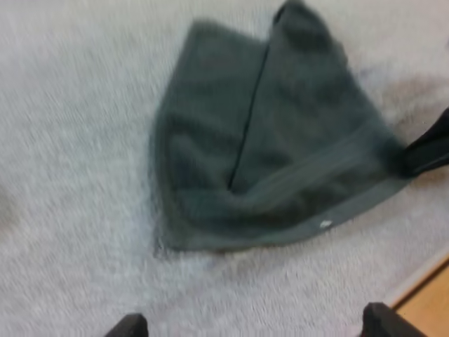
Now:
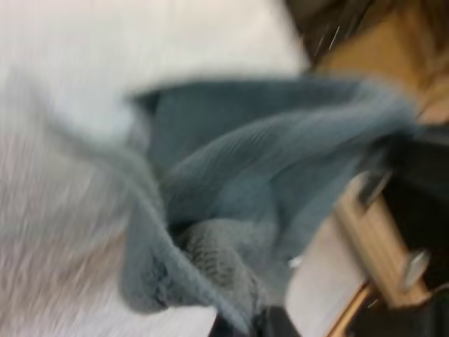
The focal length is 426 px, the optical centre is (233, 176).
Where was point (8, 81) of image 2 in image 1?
out of view
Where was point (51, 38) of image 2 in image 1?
out of view
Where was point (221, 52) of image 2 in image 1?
out of view
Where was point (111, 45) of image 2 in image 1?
out of view
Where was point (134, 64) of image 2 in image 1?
out of view
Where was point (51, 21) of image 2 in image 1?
out of view
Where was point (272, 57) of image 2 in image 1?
out of view
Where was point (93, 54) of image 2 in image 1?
out of view
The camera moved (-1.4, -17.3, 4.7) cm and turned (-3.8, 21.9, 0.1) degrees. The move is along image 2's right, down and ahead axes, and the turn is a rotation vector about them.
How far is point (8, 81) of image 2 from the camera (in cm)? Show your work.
Match in image 1: out of view, so can't triangulate
Depth by eye ≈ 32.3 cm
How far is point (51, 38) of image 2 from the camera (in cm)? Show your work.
Match in image 1: out of view, so can't triangulate
Depth by eye ≈ 34.9 cm
